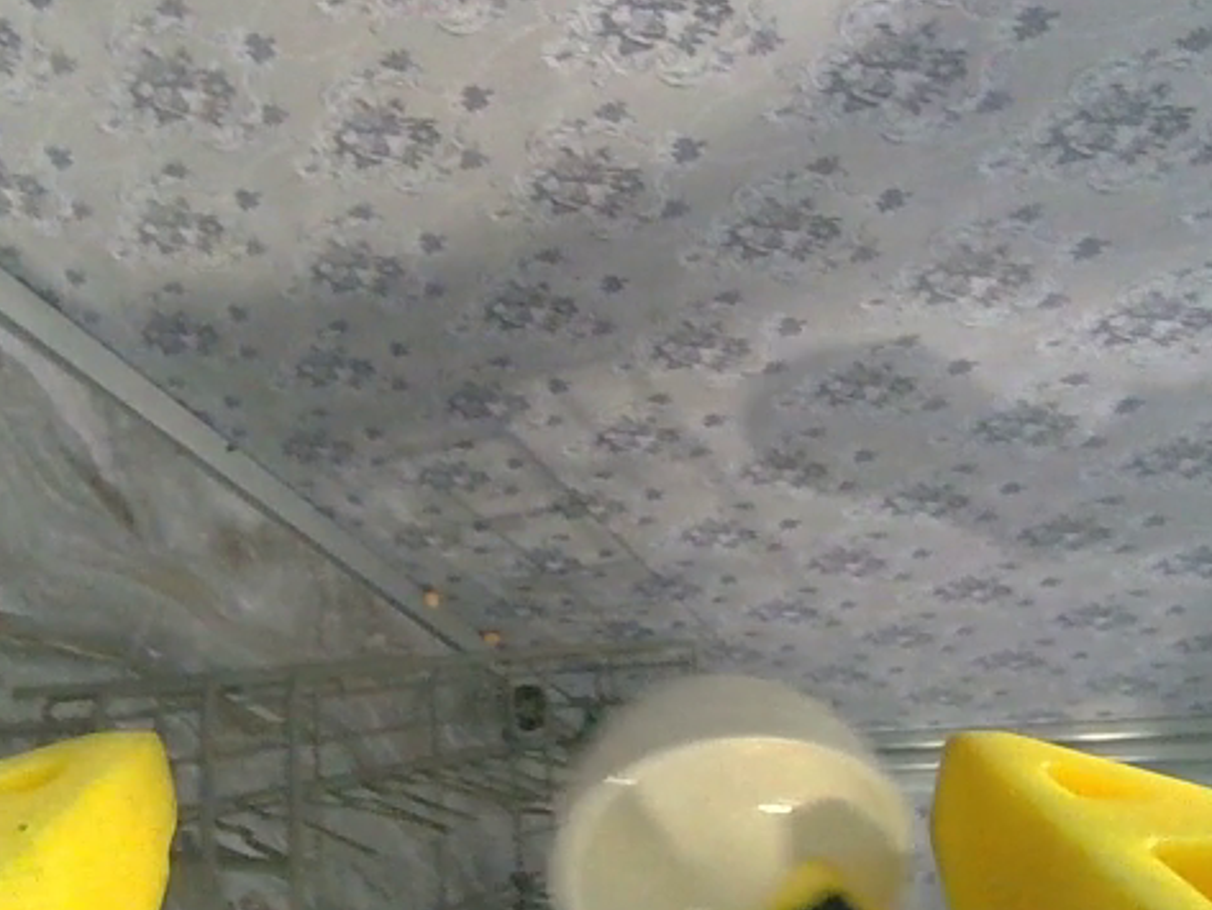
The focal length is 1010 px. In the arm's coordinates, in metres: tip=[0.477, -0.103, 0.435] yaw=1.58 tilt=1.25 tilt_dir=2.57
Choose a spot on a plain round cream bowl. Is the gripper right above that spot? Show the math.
Plain round cream bowl: at (716, 783)
Spot straight below the gripper: left of the picture
Error right in the picture ~ 0.226 m
Error up in the picture ~ 0.029 m
Picture right, in the arm's axes = (cos(yaw), sin(yaw)) = (cos(1.58), sin(1.58)) = (-0.009, 1.000)
Picture up, in the arm's axes = (-sin(yaw), cos(yaw)) = (-1.000, -0.009)
Move = error right * picture right + error up * picture up = 0.226 * (-0.009, 1.000) + 0.029 * (-1.000, -0.009) = (-0.031, 0.226) m
New position = tip + move = (0.477, -0.103) + (-0.031, 0.226) = (0.446, 0.123) m
Distance to move = sqrt((-0.031)**2 + 0.226**2) = 0.228 m
Lined up (within 0.02 m)? 0.228 >= 0.02, so no
